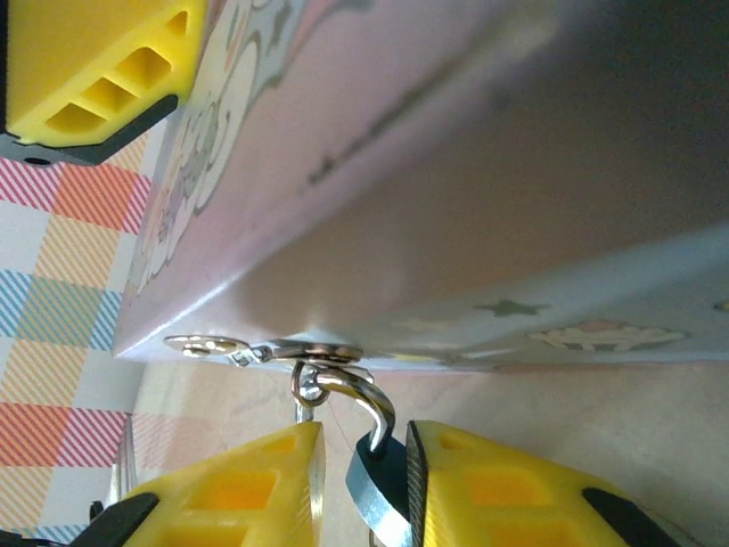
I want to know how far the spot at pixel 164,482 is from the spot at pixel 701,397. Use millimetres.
roughly 84 millimetres
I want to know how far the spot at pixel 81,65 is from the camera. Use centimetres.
roughly 9.7 centimetres
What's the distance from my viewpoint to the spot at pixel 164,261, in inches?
roughly 3.5 inches
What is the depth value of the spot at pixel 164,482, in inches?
roughly 2.6 inches
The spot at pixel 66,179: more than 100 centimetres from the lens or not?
no
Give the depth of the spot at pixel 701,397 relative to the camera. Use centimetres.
roughly 6.9 centimetres
